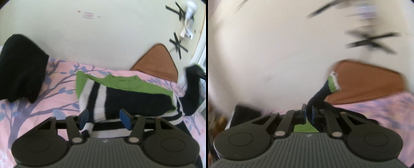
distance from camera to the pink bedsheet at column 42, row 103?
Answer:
About 0.191 metres.
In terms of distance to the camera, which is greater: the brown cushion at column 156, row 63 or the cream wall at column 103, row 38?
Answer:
The brown cushion.
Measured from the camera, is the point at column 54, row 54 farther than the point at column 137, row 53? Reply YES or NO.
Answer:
NO.
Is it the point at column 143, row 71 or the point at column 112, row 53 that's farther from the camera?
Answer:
The point at column 143, row 71.
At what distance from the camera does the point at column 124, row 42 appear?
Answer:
About 0.363 metres.
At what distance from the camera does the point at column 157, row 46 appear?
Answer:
About 0.380 metres.
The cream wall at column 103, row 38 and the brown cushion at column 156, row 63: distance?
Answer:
About 0.301 metres.
